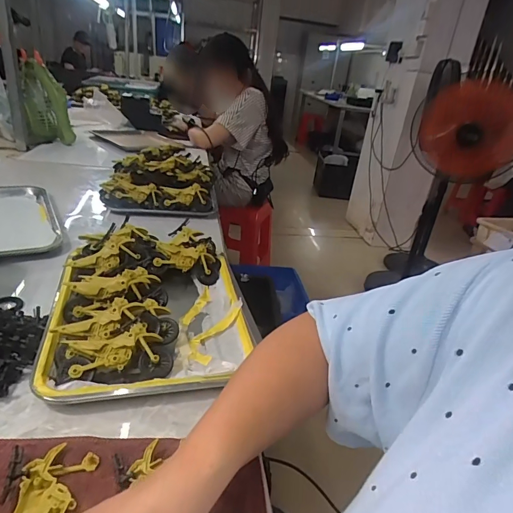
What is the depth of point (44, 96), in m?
1.26
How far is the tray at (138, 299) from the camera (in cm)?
54.8
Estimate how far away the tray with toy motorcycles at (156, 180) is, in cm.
95.2
